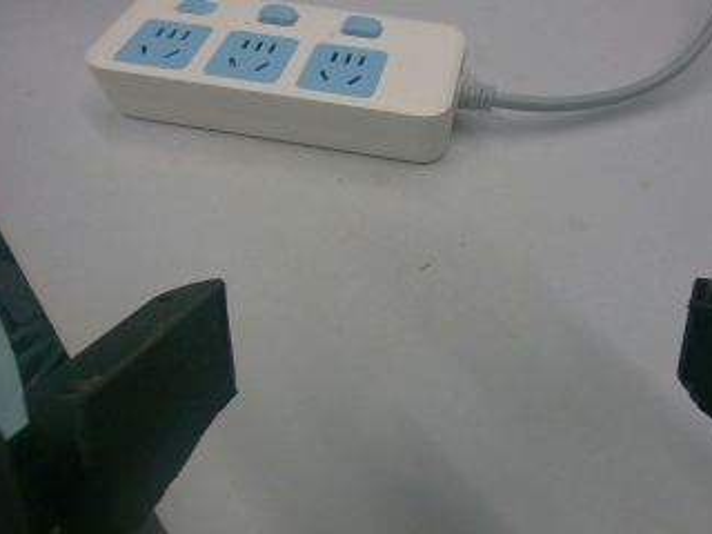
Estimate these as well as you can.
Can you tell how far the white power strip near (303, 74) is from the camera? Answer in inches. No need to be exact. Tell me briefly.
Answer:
I'd say 8 in.
